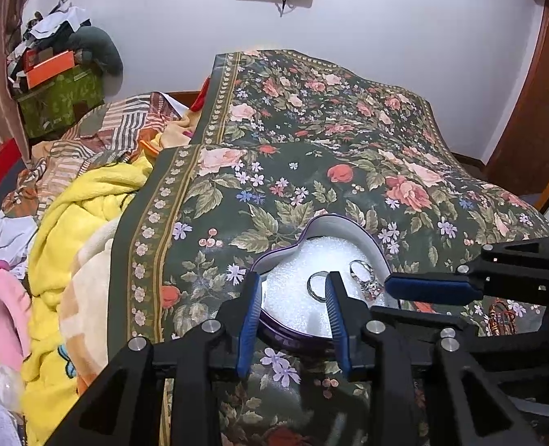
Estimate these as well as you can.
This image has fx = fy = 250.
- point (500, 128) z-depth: 139.6 centimetres.
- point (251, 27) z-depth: 105.1 centimetres.
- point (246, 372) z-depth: 6.9 centimetres.
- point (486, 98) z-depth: 127.4 centimetres.
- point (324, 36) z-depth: 110.3 centimetres.
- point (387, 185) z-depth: 24.0 centimetres.
